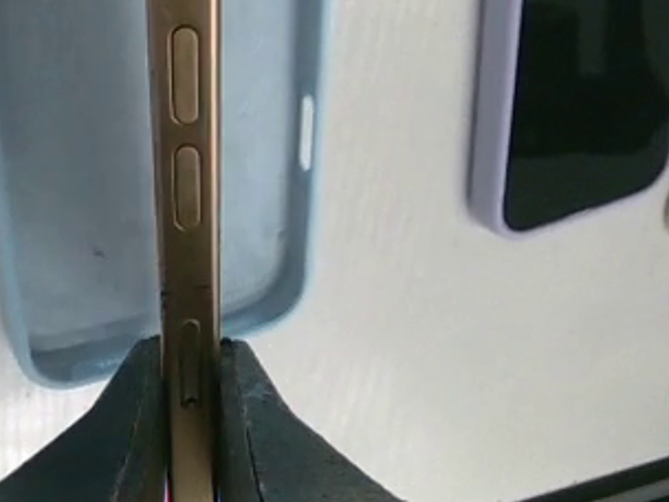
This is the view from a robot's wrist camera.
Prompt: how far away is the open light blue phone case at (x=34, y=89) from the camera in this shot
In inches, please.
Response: Depth: 7.0in.

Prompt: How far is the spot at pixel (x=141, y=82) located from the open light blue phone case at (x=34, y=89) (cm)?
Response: Roughly 2.5cm in a straight line.

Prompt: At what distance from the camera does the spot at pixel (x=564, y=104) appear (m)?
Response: Looks like 0.256m.

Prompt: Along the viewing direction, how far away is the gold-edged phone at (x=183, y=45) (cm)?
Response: Close to 9.4cm.

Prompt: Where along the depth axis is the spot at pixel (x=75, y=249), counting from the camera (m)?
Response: Maybe 0.201m.

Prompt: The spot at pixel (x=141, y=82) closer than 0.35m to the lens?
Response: Yep

